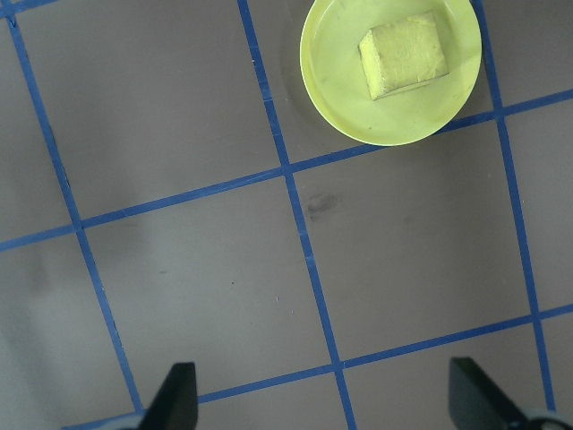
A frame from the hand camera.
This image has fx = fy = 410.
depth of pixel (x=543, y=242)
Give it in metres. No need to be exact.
0.47
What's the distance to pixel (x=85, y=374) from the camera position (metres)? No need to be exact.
0.49
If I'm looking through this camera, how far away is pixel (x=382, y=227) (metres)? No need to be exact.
0.46
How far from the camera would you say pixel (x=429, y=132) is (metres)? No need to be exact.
0.43
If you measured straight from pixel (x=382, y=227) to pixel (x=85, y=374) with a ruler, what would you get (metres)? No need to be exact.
0.39
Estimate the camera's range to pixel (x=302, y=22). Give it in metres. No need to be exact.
0.43
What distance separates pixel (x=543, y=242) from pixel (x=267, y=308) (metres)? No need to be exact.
0.32
